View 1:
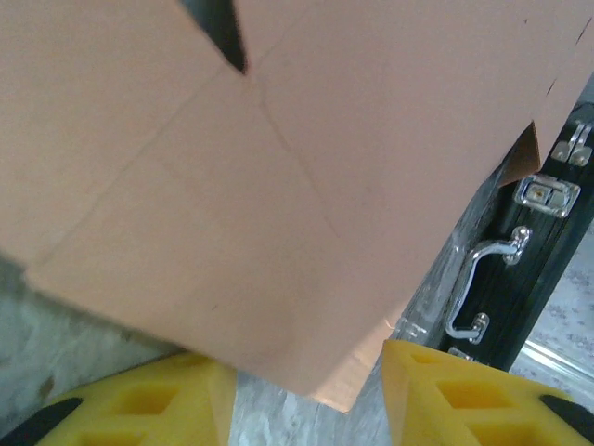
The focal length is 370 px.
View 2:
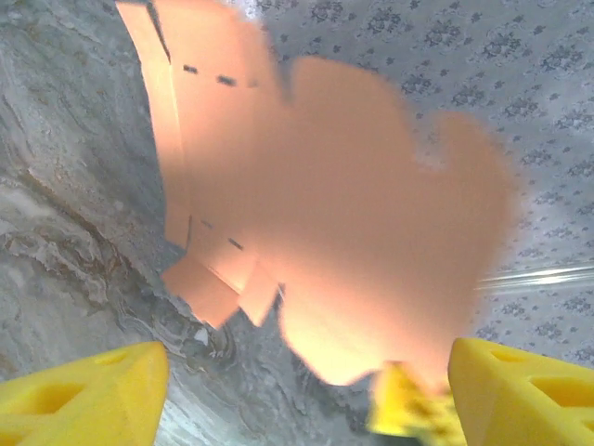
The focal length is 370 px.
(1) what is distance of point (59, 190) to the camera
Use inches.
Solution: 14
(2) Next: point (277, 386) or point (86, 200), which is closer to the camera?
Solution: point (86, 200)
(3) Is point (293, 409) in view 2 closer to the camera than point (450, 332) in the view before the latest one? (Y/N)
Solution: N.
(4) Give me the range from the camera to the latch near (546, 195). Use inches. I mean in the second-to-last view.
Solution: 11
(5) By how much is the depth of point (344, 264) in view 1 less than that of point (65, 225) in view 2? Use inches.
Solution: 9
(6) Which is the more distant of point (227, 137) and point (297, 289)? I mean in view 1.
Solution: point (297, 289)
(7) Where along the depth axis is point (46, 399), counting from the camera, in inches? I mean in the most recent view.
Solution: 3
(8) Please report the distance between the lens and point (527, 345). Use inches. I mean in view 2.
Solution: 33
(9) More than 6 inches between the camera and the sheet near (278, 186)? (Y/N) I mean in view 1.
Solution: N.
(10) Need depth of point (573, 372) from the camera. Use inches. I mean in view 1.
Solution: 30
